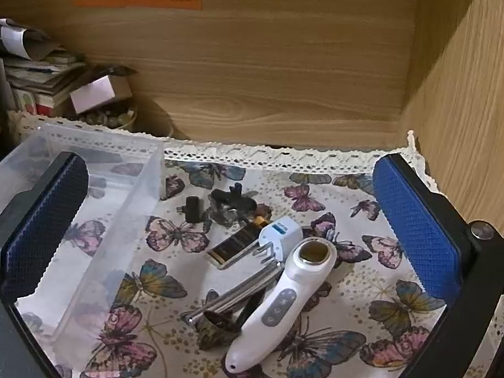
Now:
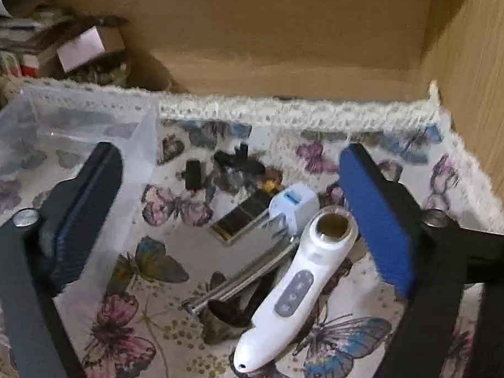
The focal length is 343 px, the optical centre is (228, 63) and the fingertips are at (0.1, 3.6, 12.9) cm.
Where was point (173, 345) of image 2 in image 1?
[172, 350]
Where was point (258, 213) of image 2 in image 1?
[249, 243]
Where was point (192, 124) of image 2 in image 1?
[192, 166]
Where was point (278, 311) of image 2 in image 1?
[264, 322]
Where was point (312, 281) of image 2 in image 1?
[295, 298]
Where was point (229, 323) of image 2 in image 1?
[222, 329]
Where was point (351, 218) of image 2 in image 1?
[331, 246]
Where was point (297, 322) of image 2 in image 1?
[281, 332]
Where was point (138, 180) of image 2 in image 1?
[142, 212]
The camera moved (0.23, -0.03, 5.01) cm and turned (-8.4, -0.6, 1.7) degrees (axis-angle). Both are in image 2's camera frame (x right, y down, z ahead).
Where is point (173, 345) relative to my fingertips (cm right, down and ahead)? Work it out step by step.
In image 1: (172, 350)
Lens distortion: too large to triangulate
Depth ≈ 16.9 cm
Right of the camera ≈ -3.6 cm
Down from the camera ≈ 18.8 cm
From the fingertips = (right, down, depth) - fingertips = (-3.6, 18.8, 16.9) - (0.1, 3.6, 12.9) = (-3.7, 15.2, 4.0) cm
Between the fingers? no
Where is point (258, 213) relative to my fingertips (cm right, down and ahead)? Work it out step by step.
In image 1: (249, 243)
Lens distortion: too large to triangulate
Depth ≈ 27.5 cm
Right of the camera ≈ 2.6 cm
Down from the camera ≈ 12.9 cm
From the fingertips = (right, down, depth) - fingertips = (2.6, 12.9, 27.5) - (0.1, 3.6, 12.9) = (2.5, 9.3, 14.6) cm
Between the fingers? no
